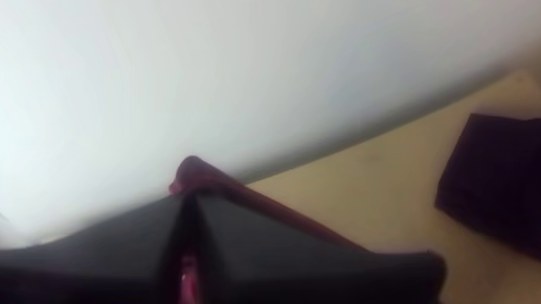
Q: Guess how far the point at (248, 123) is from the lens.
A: 0.712 metres.
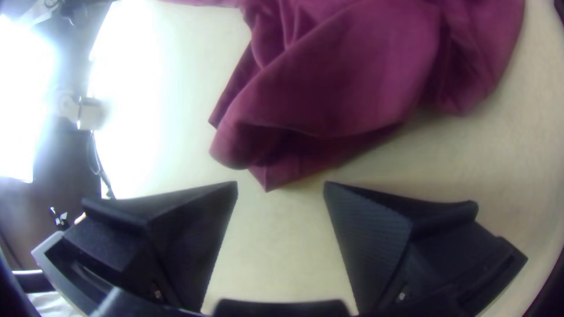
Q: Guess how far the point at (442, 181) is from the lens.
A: 0.091 metres.
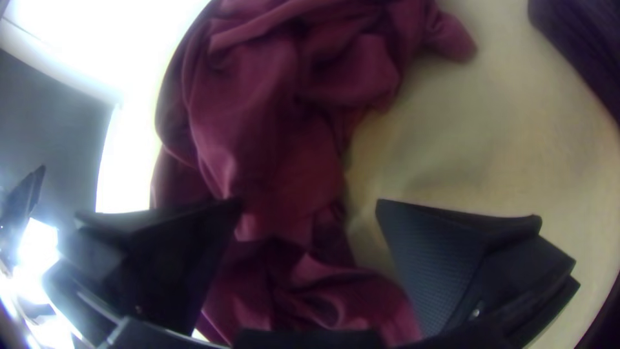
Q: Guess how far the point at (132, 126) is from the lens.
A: 0.405 metres.
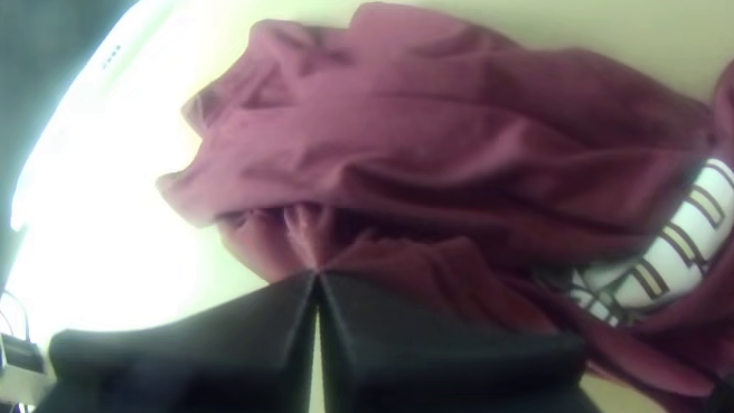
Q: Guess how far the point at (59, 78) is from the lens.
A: 1.038 metres.
